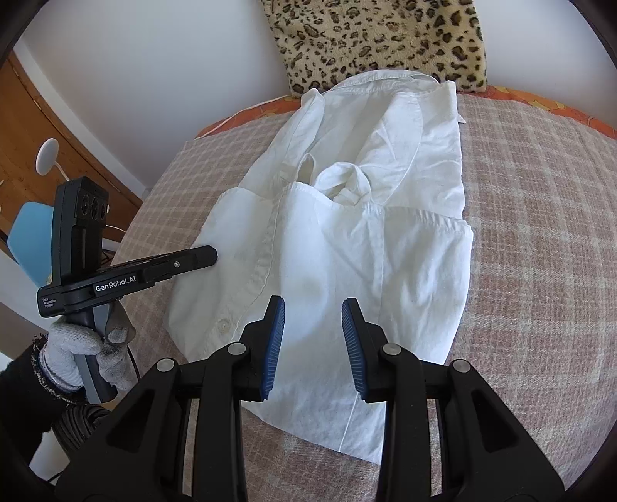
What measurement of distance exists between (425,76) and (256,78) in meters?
0.40

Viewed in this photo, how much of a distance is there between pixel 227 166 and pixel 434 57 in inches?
14.57

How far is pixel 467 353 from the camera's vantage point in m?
0.12

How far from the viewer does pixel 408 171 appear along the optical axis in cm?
18.8

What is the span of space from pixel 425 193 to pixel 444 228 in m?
0.05

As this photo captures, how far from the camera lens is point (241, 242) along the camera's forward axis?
0.678ft

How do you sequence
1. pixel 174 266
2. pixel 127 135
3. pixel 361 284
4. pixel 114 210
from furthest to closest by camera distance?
pixel 114 210 > pixel 127 135 > pixel 174 266 > pixel 361 284

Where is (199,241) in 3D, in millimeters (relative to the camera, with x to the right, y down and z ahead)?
(-107, -3, 216)

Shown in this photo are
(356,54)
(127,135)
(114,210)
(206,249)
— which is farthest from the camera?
(114,210)

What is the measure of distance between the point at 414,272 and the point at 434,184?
84mm

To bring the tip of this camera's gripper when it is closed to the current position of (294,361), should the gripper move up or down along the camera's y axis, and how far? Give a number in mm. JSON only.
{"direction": "down", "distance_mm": 37}

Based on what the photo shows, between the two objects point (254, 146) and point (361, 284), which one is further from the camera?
point (254, 146)

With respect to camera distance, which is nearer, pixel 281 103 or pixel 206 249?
pixel 206 249

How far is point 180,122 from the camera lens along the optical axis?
69.3 centimetres

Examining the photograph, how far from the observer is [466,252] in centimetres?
12.5

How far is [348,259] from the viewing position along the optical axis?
0.501 ft

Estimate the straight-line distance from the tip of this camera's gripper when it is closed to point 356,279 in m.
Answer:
0.04

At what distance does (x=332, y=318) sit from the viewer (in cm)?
14.3

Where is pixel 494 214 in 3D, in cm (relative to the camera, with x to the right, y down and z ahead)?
(15.4, -2.5, 15.3)

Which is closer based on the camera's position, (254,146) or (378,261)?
(378,261)

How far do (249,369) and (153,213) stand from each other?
0.47 metres

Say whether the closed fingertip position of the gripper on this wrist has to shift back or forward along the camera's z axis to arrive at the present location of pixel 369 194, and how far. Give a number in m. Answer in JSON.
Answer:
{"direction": "forward", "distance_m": 0.053}

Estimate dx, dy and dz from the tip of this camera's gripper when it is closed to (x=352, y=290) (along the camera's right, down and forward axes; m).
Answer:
(0.026, -0.008, 0.018)

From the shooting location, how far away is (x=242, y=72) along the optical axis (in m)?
0.45

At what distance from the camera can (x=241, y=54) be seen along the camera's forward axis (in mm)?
408

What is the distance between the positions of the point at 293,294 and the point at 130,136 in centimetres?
130.3

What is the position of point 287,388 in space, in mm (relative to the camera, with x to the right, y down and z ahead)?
(-14, 92, 133)
